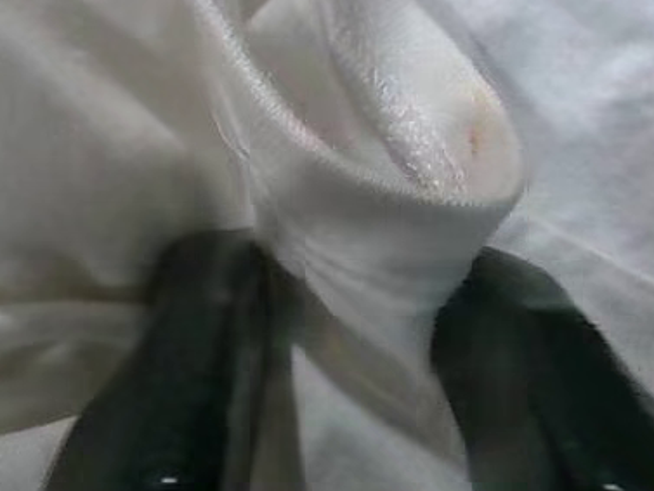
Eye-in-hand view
Operator: Given the point at [377, 366] and the point at [621, 380], return the one closer to the camera.
Robot: point at [621, 380]
Operator: Guess how far the point at [91, 318] is from the lens. Give it in mm. Leave out the unit.
Robot: 85
Operator: Quick one: depth of the point at [458, 360] (mm)? Leave out the unit.
Robot: 84
Operator: Distance of the point at [458, 360] relative to the point at [573, 387] (mm)? Leave out the unit.
Robot: 20
Operator: Estimate the distance from the camera to the point at [614, 389]. Give it in mm. Leave out the unit.
Robot: 66
Operator: Looking at this photo, what's the depth of the point at [573, 387] (mm)? Leave out the unit.
Robot: 66
Operator: how far away is the point at [399, 210] from the camera in this shot
Give it in mm. Leave out the unit.
Robot: 71
Operator: Using depth, how far is the point at [377, 366] from the point at [621, 380] (mm)? Leave out the unit.
Robot: 32
